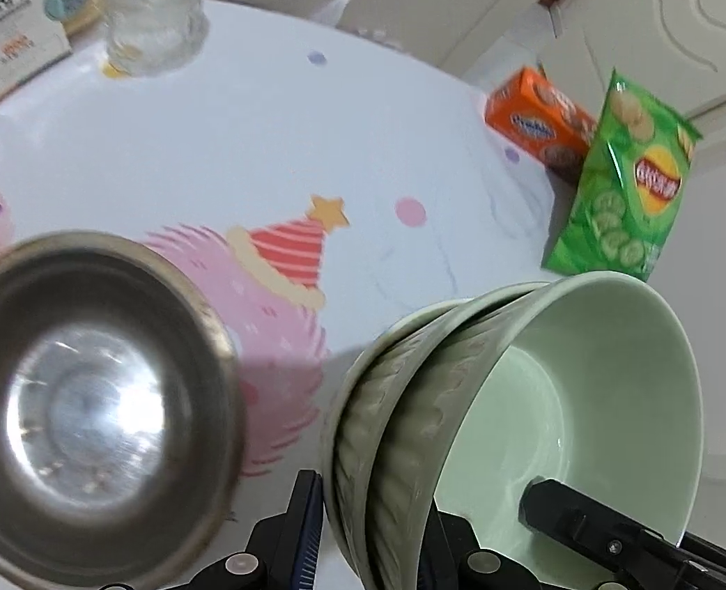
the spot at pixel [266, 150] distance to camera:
28.7 centimetres
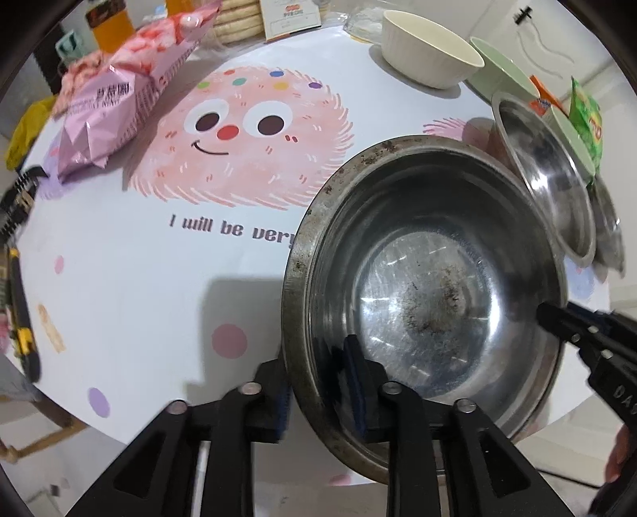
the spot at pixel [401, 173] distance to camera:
10.8 centimetres
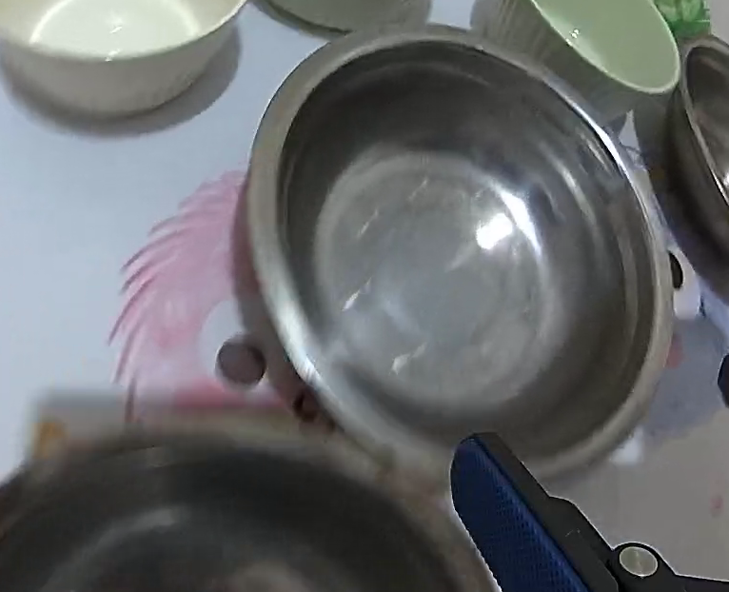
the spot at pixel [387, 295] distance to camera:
24.3 centimetres
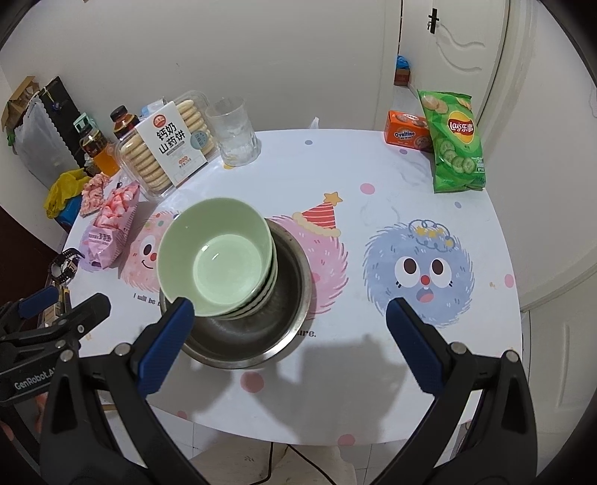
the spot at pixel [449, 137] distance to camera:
29.0 centimetres
